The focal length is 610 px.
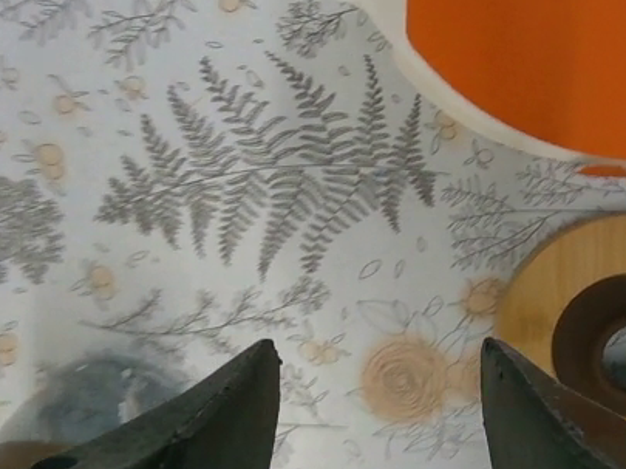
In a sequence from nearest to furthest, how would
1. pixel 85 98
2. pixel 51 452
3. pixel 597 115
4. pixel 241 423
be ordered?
1. pixel 241 423
2. pixel 597 115
3. pixel 51 452
4. pixel 85 98

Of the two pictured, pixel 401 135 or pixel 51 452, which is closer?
pixel 51 452

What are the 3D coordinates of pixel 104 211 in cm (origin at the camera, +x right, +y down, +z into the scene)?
(-9.6, -1.0, 29.6)

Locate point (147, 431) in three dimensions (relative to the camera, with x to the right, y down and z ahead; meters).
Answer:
(-0.024, 0.029, 0.090)

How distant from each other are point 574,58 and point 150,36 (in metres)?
0.180

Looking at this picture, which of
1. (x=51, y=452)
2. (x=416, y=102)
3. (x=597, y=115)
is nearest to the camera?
(x=597, y=115)

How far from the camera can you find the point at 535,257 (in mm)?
258

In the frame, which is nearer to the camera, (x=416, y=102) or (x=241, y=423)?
(x=241, y=423)

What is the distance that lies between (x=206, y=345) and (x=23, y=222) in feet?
0.338

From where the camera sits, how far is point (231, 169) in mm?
285

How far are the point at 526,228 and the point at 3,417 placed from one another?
27.5 cm

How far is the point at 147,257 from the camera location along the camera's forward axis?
296mm

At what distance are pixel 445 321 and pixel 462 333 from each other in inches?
0.40

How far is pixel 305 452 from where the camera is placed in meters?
0.298

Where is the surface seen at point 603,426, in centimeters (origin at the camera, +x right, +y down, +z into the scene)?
(4.3, 2.8, 8.4)

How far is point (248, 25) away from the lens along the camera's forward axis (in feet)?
0.903

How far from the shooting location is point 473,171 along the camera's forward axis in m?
0.269

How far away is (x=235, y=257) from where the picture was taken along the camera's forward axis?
0.951 ft

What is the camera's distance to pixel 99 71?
28.7 centimetres

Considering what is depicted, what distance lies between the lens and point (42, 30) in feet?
0.948

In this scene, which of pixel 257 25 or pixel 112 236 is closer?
pixel 257 25

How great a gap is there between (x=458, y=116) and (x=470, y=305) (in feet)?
0.283

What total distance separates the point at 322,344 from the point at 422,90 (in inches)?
4.94
